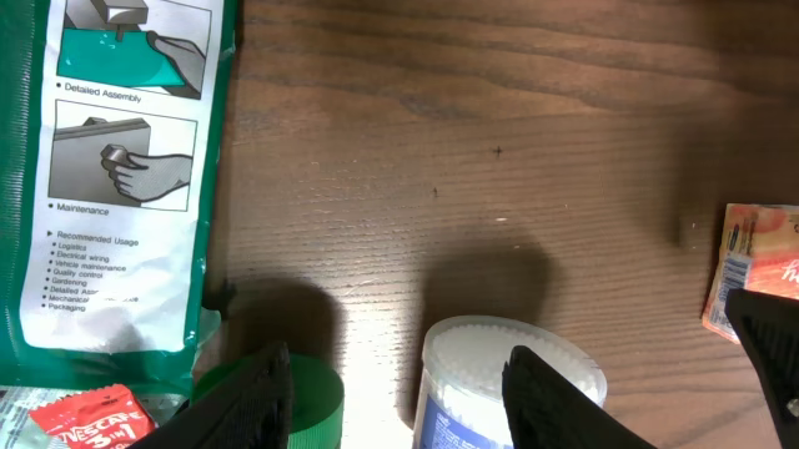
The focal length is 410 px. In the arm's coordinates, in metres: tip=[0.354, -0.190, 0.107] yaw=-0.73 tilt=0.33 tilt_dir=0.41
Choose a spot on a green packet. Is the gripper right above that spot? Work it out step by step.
Green packet: pixel (115, 74)
Where the gripper would land: (368, 254)
Gap right in the image ≈ -0.102 m
Gap up in the image ≈ 0.081 m
Image right, in the arm's axes = (cos(yaw), sin(yaw)) = (cos(-0.73), sin(-0.73)) = (0.745, -0.667)
Image up, in the arm's axes = (-sin(yaw), cos(yaw)) = (0.667, 0.745)
Move = gap right * image right + gap up * image up = -0.102 * (0.745, -0.667) + 0.081 * (0.667, 0.745) = (-0.022, 0.128) m
Goal = tip + move = (0.354, -0.190) + (-0.022, 0.128) = (0.332, -0.062) m
Distance to move = sqrt((-0.022)^2 + 0.128^2) = 0.130 m
Lined up (within 0.02 m)? 0.130 >= 0.02, so no
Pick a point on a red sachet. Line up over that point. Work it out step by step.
Red sachet: pixel (98, 418)
Where the gripper would land: (368, 254)
Gap right in the image ≈ -0.111 m
Gap up in the image ≈ -0.055 m
Image right, in the arm's axes = (cos(yaw), sin(yaw)) = (cos(-0.73), sin(-0.73)) = (0.745, -0.667)
Image up, in the arm's axes = (-sin(yaw), cos(yaw)) = (0.667, 0.745)
Move = gap right * image right + gap up * image up = -0.111 * (0.745, -0.667) + (-0.055) * (0.667, 0.745) = (-0.119, 0.033) m
Goal = tip + move = (0.354, -0.190) + (-0.119, 0.033) = (0.235, -0.157) m
Distance to move = sqrt((-0.119)^2 + 0.033^2) = 0.123 m
Lined up before moving (within 0.02 m)? 0.123 >= 0.02, so no
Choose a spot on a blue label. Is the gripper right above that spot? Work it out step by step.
Blue label: pixel (437, 425)
Where the gripper would land: (368, 254)
Gap right in the image ≈ 0.025 m
Gap up in the image ≈ -0.059 m
Image right, in the arm's axes = (cos(yaw), sin(yaw)) = (cos(-0.73), sin(-0.73)) = (0.745, -0.667)
Image up, in the arm's axes = (-sin(yaw), cos(yaw)) = (0.667, 0.745)
Move = gap right * image right + gap up * image up = 0.025 * (0.745, -0.667) + (-0.059) * (0.667, 0.745) = (-0.021, -0.061) m
Goal = tip + move = (0.354, -0.190) + (-0.021, -0.061) = (0.333, -0.251) m
Distance to move = sqrt((-0.021)^2 + (-0.061)^2) = 0.065 m
Lined up (within 0.02 m)? 0.065 >= 0.02, so no
